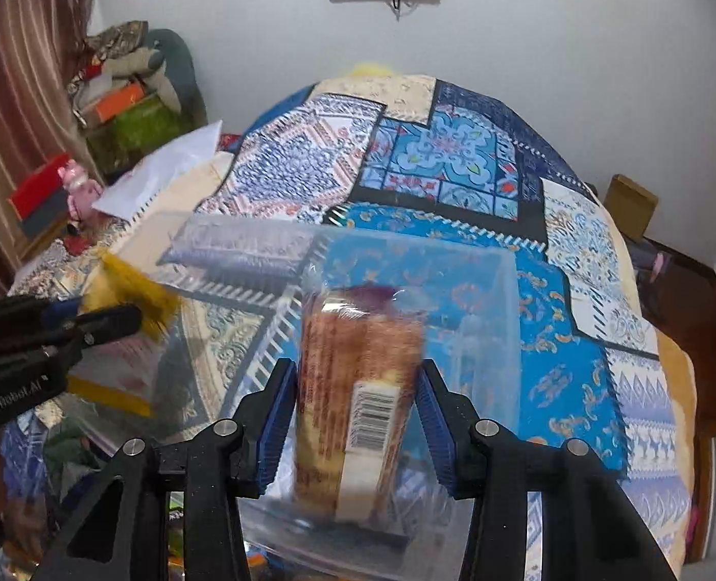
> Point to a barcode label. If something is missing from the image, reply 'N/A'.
column 357, row 393
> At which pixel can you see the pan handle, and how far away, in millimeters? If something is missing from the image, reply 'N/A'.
N/A
